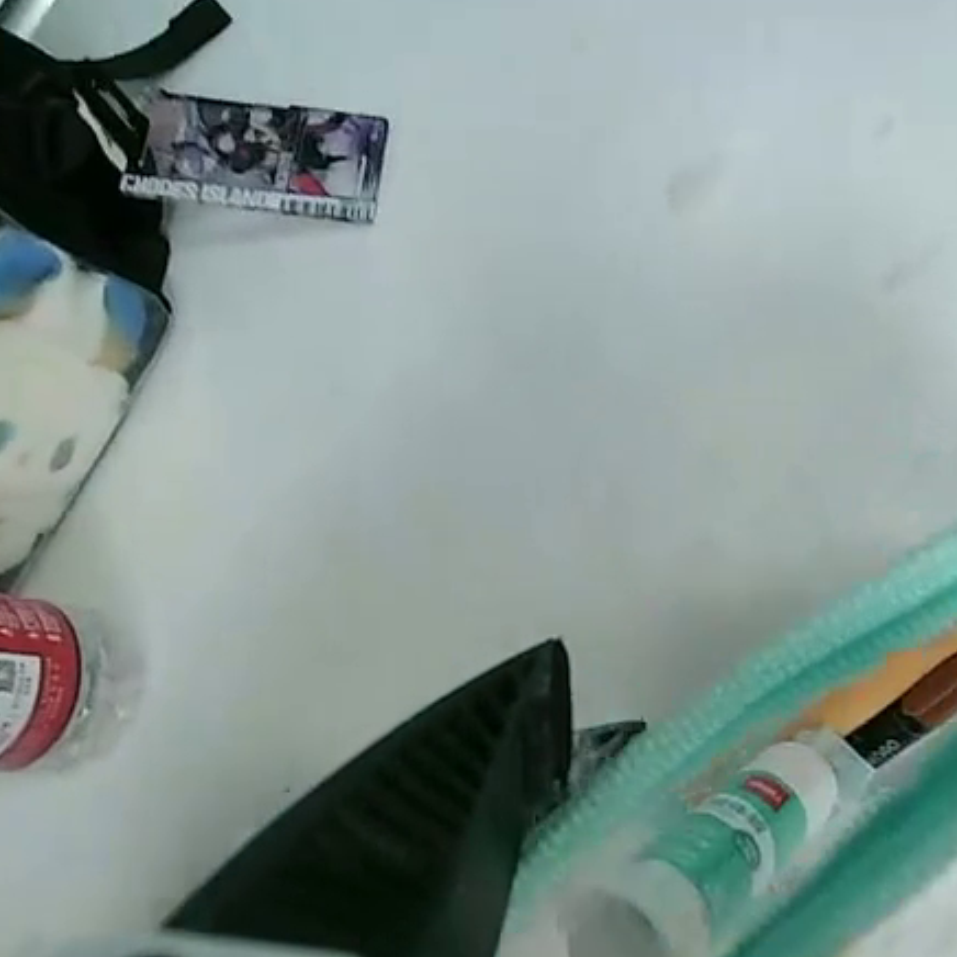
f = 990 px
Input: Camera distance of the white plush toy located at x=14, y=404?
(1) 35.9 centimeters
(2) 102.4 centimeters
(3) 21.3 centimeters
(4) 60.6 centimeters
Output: 1
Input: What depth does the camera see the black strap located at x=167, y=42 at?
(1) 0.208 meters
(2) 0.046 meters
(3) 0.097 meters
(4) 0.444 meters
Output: 4
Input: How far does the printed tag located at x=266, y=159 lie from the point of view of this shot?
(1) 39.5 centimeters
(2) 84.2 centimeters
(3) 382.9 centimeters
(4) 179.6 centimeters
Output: 1
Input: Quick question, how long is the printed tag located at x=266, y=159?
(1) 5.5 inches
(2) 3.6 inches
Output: 2
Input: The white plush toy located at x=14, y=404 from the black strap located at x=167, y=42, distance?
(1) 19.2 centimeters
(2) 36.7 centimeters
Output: 1
